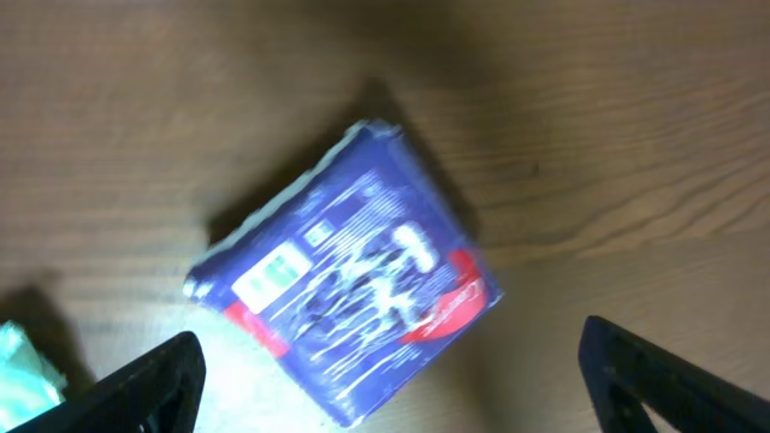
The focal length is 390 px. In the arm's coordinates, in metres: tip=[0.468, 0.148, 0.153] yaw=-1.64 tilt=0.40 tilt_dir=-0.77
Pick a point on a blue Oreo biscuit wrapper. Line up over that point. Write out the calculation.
Blue Oreo biscuit wrapper: pixel (349, 276)
Spot straight below the gripper: (328, 259)
Offset right in the image: about 0.010 m
Offset up in the image: about -0.008 m
Image right, in the arm's axes = (cos(yaw), sin(yaw)) = (cos(-1.64), sin(-1.64)) = (-0.069, -0.998)
Image up, in the arm's axes = (-sin(yaw), cos(yaw)) = (0.998, -0.069)
Move = offset right * image right + offset up * image up = 0.010 * (-0.069, -0.998) + (-0.008) * (0.998, -0.069) = (-0.009, -0.009) m
Goal = tip + move = (0.468, 0.148) + (-0.009, -0.009) = (0.459, 0.139) m
Length of the move = sqrt((-0.009)^2 + (-0.009)^2) = 0.013 m
Lined up already (within 0.02 m)? 0.013 < 0.02, so yes
